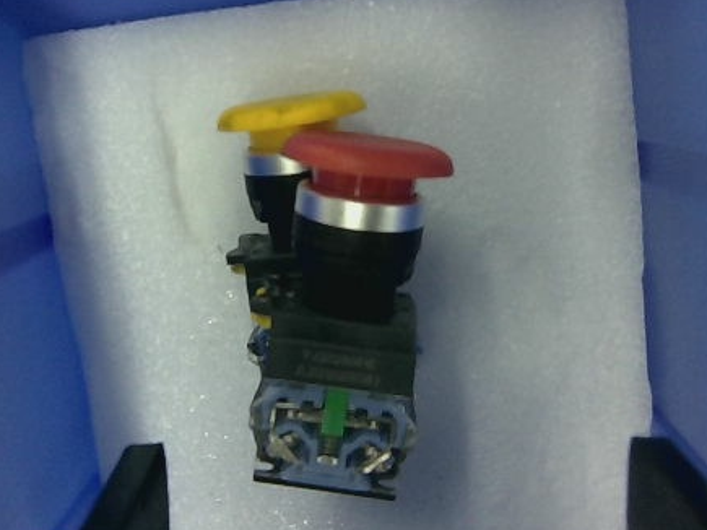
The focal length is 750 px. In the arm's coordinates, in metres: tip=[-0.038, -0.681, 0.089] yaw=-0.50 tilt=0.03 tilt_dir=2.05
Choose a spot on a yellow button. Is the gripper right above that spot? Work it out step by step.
Yellow button: pixel (272, 121)
Where the gripper would land: (389, 443)
Offset right in the picture ≈ -0.027 m
Offset up in the picture ≈ 0.072 m
Picture right, in the arm's axes = (cos(yaw), sin(yaw)) = (cos(-0.50), sin(-0.50)) = (0.878, -0.479)
Picture up, in the arm's axes = (-sin(yaw), cos(yaw)) = (0.479, 0.878)
Move = offset right · picture right + offset up · picture up = -0.027 · (0.878, -0.479) + 0.072 · (0.479, 0.878) = (0.011, 0.076) m
Goal = tip + move = (-0.038, -0.681) + (0.011, 0.076) = (-0.027, -0.605) m
Length of the move = √(0.011² + 0.076²) = 0.077 m
Lined up (within 0.02 m)? 0.077 ≥ 0.02, so no
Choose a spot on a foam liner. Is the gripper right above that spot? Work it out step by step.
Foam liner: pixel (499, 70)
Where the gripper would land: (389, 443)
Offset right in the picture ≈ 0.034 m
Offset up in the picture ≈ 0.084 m
Picture right, in the arm's axes = (cos(yaw), sin(yaw)) = (cos(-0.50), sin(-0.50)) = (0.878, -0.479)
Picture up, in the arm's axes = (-sin(yaw), cos(yaw)) = (0.479, 0.878)
Move = offset right · picture right + offset up · picture up = 0.034 · (0.878, -0.479) + 0.084 · (0.479, 0.878) = (0.070, 0.057) m
Goal = tip + move = (-0.038, -0.681) + (0.070, 0.057) = (0.032, -0.624) m
Length of the move = √(0.070² + 0.057²) = 0.090 m
Lined up (within 0.02 m)? 0.090 ≥ 0.02, so no
